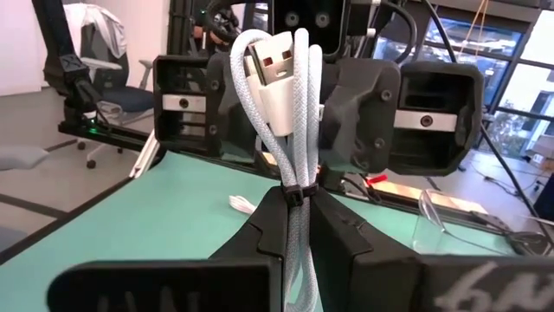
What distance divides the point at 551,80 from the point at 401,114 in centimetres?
505.0

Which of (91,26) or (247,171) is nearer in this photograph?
(247,171)

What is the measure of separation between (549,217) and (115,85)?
3936 millimetres

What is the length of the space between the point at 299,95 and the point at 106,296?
0.250 ft

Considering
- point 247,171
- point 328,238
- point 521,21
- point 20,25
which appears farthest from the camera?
point 521,21

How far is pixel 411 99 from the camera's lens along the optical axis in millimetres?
148

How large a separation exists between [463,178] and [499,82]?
156.6 centimetres

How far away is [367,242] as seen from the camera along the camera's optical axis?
6.6cm

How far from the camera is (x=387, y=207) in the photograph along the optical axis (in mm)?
585

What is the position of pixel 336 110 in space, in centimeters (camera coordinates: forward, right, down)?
(10.8, 2.3, -1.6)

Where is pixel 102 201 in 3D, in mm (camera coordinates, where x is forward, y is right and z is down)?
(436, -269, 75)

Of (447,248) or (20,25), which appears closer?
(447,248)

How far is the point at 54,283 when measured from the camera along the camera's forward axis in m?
0.035

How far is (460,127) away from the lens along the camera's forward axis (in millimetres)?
140

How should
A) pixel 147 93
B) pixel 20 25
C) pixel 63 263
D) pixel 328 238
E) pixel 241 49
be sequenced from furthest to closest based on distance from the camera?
pixel 20 25 > pixel 147 93 > pixel 63 263 > pixel 241 49 > pixel 328 238

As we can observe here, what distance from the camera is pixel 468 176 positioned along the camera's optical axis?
333.2 cm

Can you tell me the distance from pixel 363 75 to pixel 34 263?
0.391 meters

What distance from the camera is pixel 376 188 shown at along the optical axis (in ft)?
2.083

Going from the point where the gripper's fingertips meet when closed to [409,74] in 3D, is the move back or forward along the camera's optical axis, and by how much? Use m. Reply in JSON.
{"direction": "forward", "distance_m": 0.036}

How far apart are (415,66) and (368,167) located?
0.060 metres

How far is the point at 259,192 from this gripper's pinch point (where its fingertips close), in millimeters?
448

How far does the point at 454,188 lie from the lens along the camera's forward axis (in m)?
2.907

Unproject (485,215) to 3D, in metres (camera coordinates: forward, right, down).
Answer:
(0.605, 0.455, 0.135)

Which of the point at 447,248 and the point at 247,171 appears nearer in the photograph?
the point at 447,248

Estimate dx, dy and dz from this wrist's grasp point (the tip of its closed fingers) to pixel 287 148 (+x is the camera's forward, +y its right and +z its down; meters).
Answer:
(-0.010, -0.006, -0.020)

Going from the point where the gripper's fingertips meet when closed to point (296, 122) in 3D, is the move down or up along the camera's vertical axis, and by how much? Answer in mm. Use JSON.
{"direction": "up", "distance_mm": 29}

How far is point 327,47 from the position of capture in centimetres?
17.7
